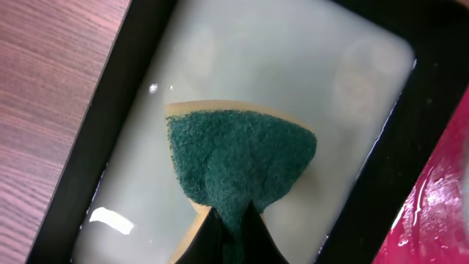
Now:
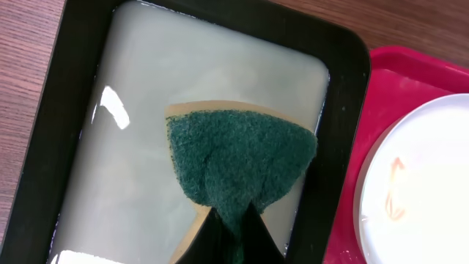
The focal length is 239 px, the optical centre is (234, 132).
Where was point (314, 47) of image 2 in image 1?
[408, 25]
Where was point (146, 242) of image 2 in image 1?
[183, 201]
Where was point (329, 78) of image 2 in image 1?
[414, 65]
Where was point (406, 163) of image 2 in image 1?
out of view
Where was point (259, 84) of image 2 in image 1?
[333, 58]
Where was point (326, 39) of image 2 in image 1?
[429, 17]
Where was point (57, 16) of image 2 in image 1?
out of view
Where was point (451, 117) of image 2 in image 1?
out of view
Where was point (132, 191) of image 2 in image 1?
hidden
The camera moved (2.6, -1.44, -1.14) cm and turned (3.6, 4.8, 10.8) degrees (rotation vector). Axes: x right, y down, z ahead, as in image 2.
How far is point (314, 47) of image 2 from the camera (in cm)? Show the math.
Same point in image 1: (408, 25)
Lens distortion: small
Corrected for the turn = (408, 25) rotated by (-3.6, -4.8, -10.8) degrees = (355, 21)
Parallax in x = 355 - 314 = 41 px
Pixels from centre = 355 - 234 = 121 px
Depth = (focal length * move right - pixels from centre * move ahead) / parallax = (239 * 2.6 - 121 * (-1.14)) / 41 = (621.4 - (-137.94)) / 41 = 759.34 / 41 = 18.5 cm
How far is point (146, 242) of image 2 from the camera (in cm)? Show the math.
Same point in image 1: (183, 201)
Lens distortion: small
Corrected for the turn = (183, 201) rotated by (-3.6, -4.8, -10.8) degrees = (176, 230)
Parallax in x = 176 - 146 = 30 px
Pixels from centre = 176 - 234 = -58 px
Depth = (focal length * move right - pixels from centre * move ahead) / parallax = (239 * 2.6 - (-58) * (-1.14)) / 30 = (621.4 - 66.12) / 30 = 555.28 / 30 = 18.5 cm
